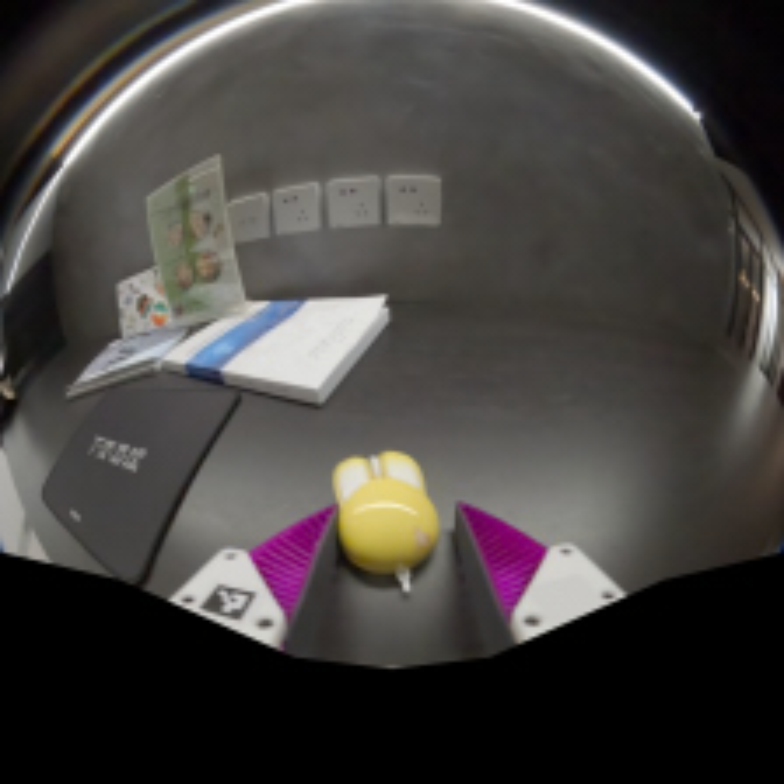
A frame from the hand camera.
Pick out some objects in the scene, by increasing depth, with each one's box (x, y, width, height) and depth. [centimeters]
1. yellow computer mouse: [332, 452, 109, 122], 15.3 cm
2. thin white booklet: [161, 298, 227, 108], 35.3 cm
3. white wall socket: [385, 175, 56, 53], 43.3 cm
4. white wall socket: [326, 175, 56, 53], 44.2 cm
5. white wall socket: [273, 182, 49, 52], 45.0 cm
6. white wall socket: [228, 192, 42, 53], 46.0 cm

